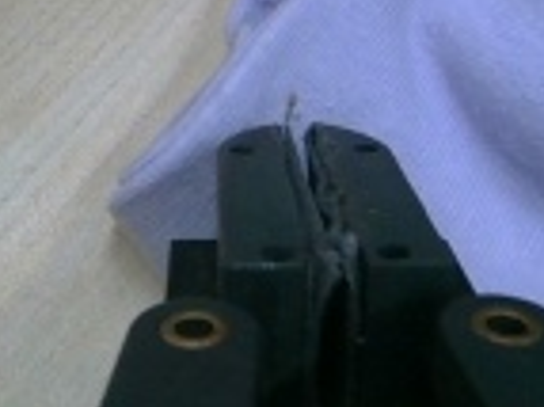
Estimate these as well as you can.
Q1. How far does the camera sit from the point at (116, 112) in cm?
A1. 12.6 centimetres

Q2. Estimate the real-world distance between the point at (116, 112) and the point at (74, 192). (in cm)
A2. 1.5 centimetres

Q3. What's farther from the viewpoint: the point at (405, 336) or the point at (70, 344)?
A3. the point at (70, 344)

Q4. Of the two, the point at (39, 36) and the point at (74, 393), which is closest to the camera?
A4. the point at (74, 393)

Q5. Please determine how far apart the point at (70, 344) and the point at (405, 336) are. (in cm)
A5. 5.3 centimetres

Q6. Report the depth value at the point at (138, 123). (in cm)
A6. 12.6 centimetres

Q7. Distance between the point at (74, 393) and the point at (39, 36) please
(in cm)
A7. 5.7 centimetres

